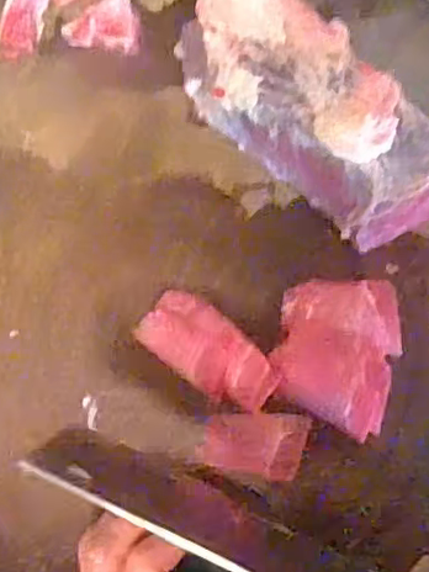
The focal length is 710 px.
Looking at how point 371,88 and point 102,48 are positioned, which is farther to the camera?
point 102,48

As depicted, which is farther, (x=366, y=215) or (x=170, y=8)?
(x=170, y=8)

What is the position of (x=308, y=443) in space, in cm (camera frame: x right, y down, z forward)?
(5.1, 8.4, 37.8)

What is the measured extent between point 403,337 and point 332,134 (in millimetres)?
116

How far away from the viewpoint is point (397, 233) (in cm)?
39.0

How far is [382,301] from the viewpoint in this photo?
38.1 centimetres

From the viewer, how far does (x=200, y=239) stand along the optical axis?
402mm

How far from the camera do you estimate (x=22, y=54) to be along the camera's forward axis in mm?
416

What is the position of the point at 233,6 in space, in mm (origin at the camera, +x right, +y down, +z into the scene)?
(11, -153, 390)

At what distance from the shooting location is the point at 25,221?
0.412 m

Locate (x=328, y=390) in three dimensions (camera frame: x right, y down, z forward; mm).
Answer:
(59, 53, 361)

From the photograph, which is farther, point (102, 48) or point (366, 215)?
point (102, 48)

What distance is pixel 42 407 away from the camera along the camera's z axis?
0.396 meters

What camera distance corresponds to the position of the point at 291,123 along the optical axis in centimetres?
37.3

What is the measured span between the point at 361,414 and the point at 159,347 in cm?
11.0

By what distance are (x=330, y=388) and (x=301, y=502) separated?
6.3cm

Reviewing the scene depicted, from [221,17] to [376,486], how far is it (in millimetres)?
270

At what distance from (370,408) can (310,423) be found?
0.118 feet

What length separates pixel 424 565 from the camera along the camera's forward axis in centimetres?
36.8

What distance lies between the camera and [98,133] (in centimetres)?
41.2

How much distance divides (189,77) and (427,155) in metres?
0.142
